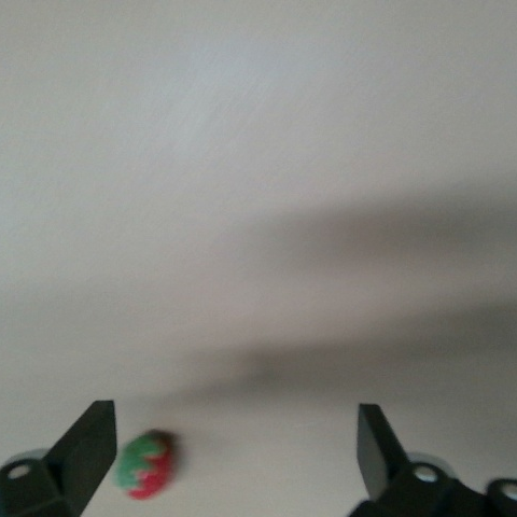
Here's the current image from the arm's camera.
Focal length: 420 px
[request] Looking at the image, how far left or right of the fingertips is the strawberry at 145,464? Use a full sentence.
[reply] Centering the tool tip on the strawberry at 145,464 calls for a sideways translation of 5.7 centimetres left.
[request] If the end effector travels 5 centimetres straight along where it's pointed, does it stop short of the strawberry at 145,464?
[reply] Yes.
[request] Do the fingers need to come up or go down in the wrist cam's view to aim at the strawberry at 145,464? Use a full sentence.
[reply] Pointing the TCP at the strawberry at 145,464 means moving it in the image down.
